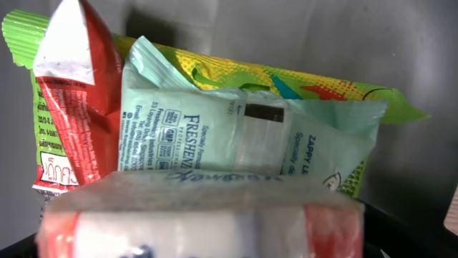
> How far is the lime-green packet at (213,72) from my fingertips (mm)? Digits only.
56
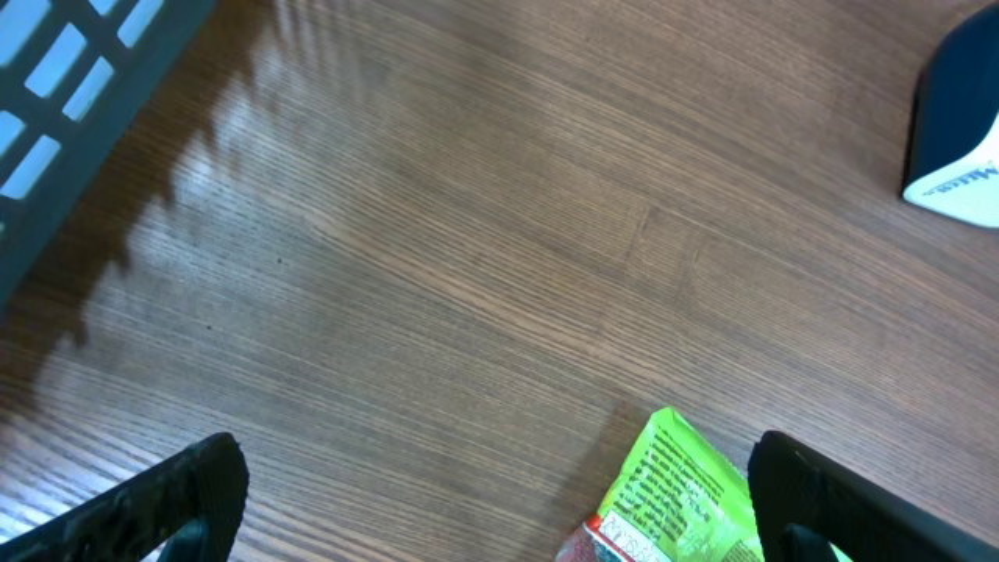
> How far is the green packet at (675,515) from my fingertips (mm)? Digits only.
196
